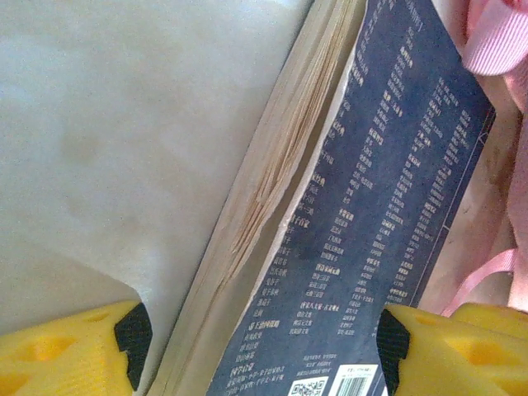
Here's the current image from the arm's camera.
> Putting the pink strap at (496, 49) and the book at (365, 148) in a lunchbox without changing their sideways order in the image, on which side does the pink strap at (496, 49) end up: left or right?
Right
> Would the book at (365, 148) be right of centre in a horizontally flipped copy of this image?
No
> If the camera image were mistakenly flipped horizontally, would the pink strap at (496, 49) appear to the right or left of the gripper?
Left
